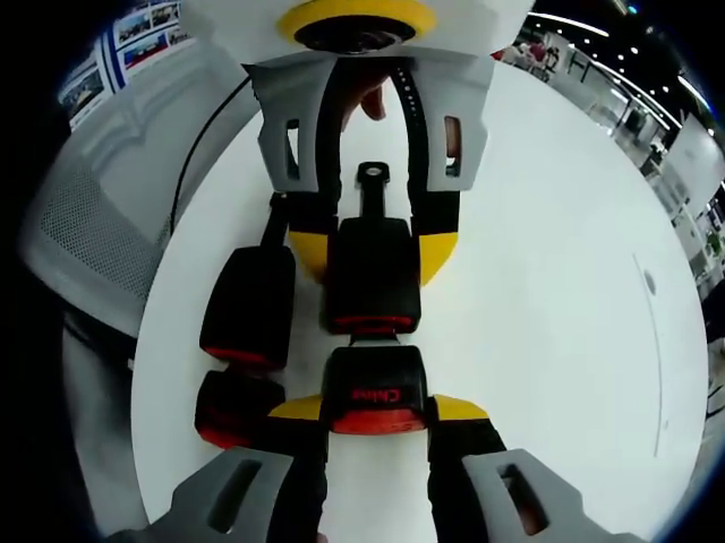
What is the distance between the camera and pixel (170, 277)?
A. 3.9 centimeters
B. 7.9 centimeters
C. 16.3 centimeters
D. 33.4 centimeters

C

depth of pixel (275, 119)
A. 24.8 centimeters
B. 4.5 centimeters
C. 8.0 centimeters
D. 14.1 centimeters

C

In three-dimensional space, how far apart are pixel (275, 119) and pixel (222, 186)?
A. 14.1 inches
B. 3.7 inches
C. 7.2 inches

C

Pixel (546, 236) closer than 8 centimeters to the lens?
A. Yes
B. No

B

